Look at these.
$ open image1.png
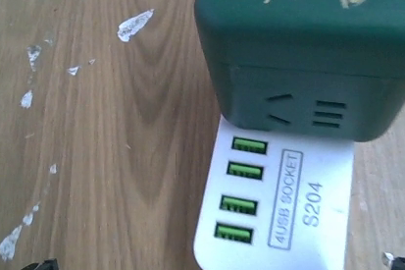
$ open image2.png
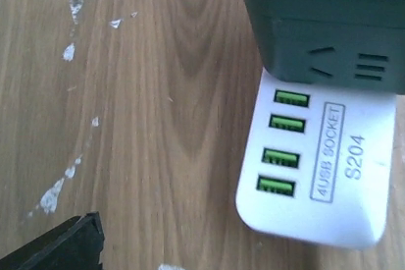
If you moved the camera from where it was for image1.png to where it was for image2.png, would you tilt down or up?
down
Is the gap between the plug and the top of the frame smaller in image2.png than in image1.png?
yes
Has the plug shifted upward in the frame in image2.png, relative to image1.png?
yes
